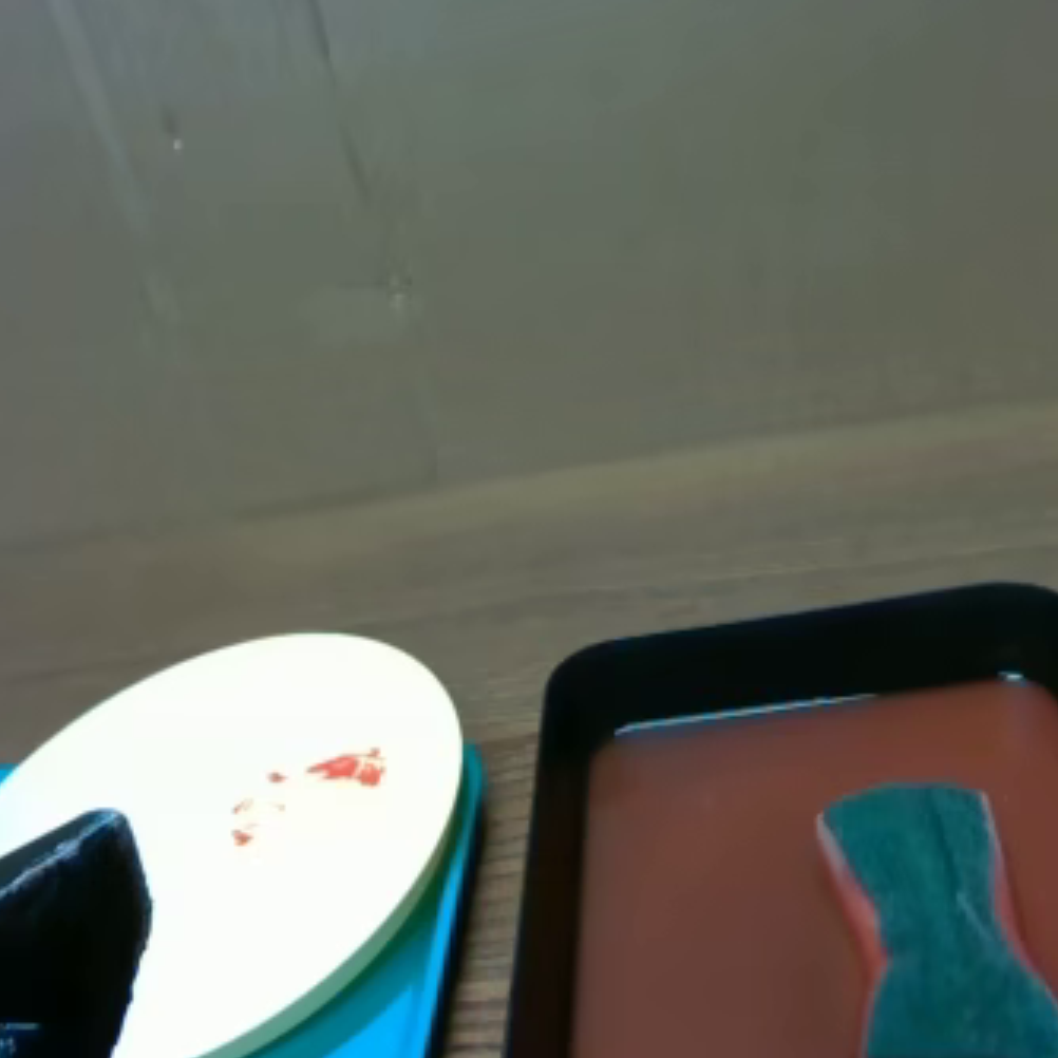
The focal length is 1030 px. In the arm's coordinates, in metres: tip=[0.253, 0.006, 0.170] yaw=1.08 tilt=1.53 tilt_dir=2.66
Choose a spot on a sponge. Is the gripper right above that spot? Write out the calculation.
Sponge: pixel (942, 910)
Spot straight below the gripper: below the picture
Offset right in the picture: about 0.055 m
Offset up in the picture: about 0.120 m
Picture right, in the arm's axes = (cos(yaw), sin(yaw)) = (cos(1.08), sin(1.08)) = (0.471, 0.882)
Picture up, in the arm's axes = (-sin(yaw), cos(yaw)) = (-0.882, 0.471)
Move = offset right * picture right + offset up * picture up = 0.055 * (0.471, 0.882) + 0.120 * (-0.882, 0.471) = (-0.080, 0.105) m
New position = tip + move = (0.253, 0.006) + (-0.080, 0.105) = (0.173, 0.111) m
Length of the move = sqrt((-0.080)^2 + 0.105^2) = 0.132 m
Lined up (within 0.02 m)? 0.132 >= 0.02, so no
